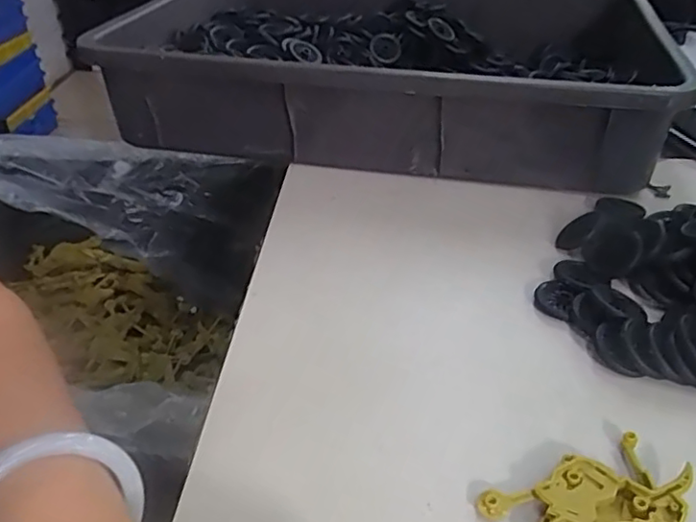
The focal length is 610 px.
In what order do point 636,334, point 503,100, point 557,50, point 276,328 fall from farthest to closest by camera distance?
point 557,50 > point 503,100 > point 276,328 > point 636,334

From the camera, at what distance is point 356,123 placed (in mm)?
510

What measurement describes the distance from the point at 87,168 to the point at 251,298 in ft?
1.498

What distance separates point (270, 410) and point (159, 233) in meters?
0.534

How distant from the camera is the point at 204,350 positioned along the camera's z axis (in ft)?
2.701

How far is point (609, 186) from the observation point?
48.9 centimetres

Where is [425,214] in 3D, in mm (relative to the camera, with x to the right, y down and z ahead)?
(65, -39, 508)

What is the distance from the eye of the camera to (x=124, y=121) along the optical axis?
568mm

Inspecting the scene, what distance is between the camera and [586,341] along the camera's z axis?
14.42 inches

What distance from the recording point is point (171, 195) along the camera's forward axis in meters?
0.773

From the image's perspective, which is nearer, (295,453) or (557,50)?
(295,453)

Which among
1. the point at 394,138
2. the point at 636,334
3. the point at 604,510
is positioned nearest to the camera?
the point at 604,510

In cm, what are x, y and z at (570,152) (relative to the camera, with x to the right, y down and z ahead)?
(17.7, -8.7, 47.9)

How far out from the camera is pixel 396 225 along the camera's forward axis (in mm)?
497

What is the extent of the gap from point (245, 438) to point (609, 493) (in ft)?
0.578

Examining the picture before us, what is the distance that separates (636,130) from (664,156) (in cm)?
13.7

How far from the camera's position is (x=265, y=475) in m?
0.298

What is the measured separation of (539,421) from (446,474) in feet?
0.197

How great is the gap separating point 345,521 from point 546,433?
0.113 m

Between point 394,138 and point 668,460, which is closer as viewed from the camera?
point 668,460

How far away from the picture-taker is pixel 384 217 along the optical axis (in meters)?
0.505

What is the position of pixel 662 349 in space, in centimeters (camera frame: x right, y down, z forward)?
(17.6, 5.0, 33.5)
